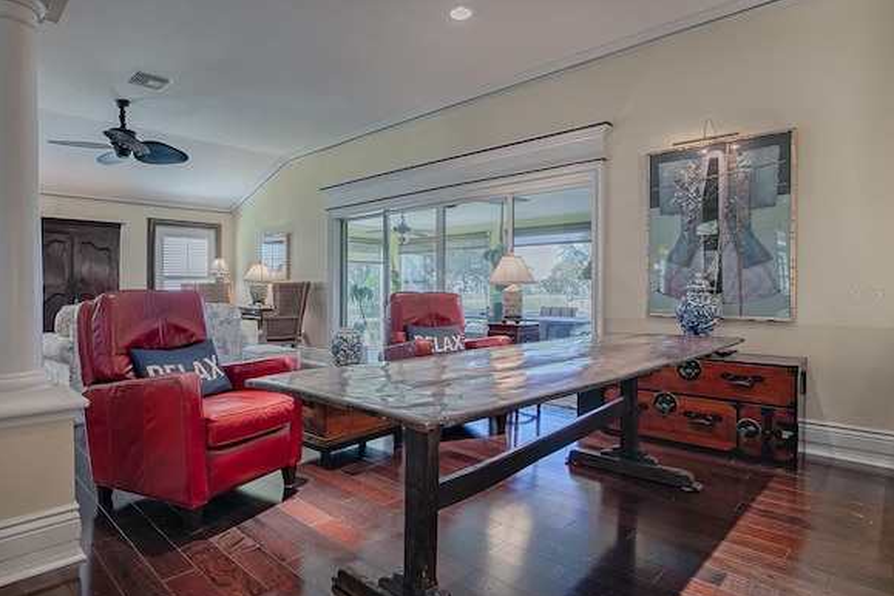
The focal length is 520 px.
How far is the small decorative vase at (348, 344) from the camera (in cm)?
337.8
